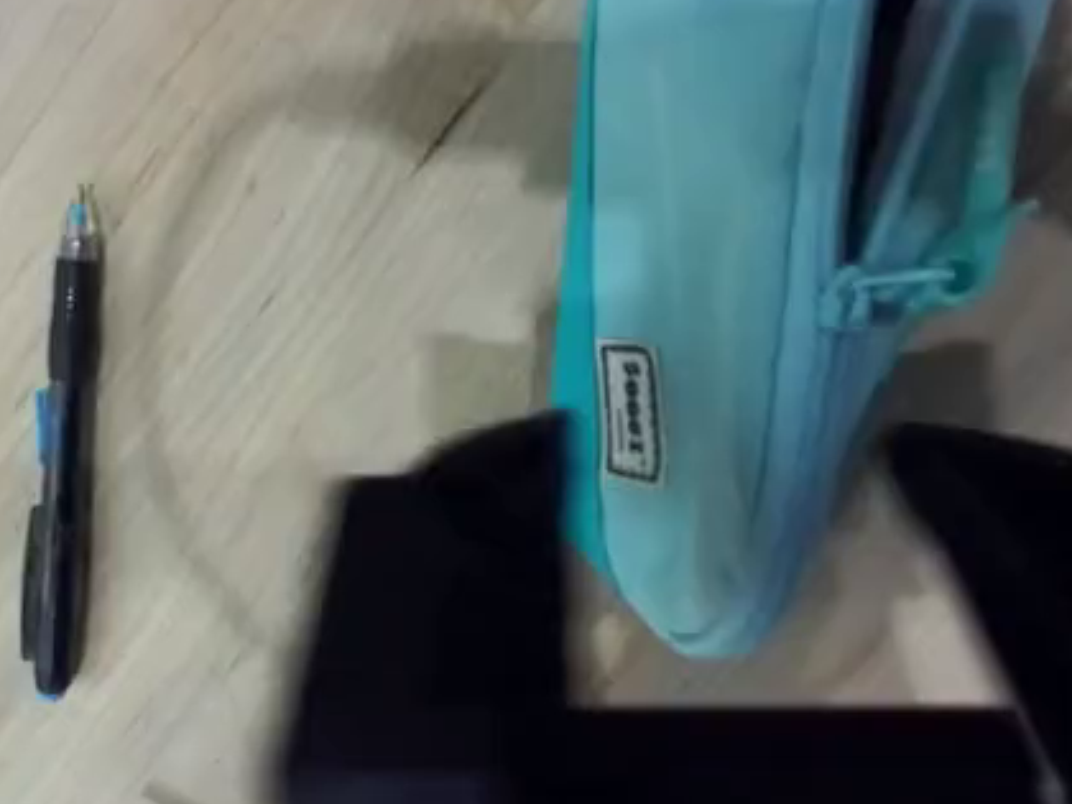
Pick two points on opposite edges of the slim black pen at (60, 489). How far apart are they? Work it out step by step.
Real span ≈ 14.7 cm
Endpoints: (47, 698), (81, 188)
Span in the image = √((81 - 47)² + (698 - 188)²) = 511 px
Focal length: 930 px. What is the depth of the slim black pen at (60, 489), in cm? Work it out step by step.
Distance from the camera = focal length × real span / span in the image = 930 × 14.7 / 511 = 26.8 cm
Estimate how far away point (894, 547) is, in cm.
26.6
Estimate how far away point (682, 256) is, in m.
0.190
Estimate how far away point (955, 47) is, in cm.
17.7
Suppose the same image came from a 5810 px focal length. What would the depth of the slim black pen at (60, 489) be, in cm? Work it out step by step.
Distance from the camera = focal length × real span / span in the image = 5810 × 14.7 / 511 = 167.1 cm
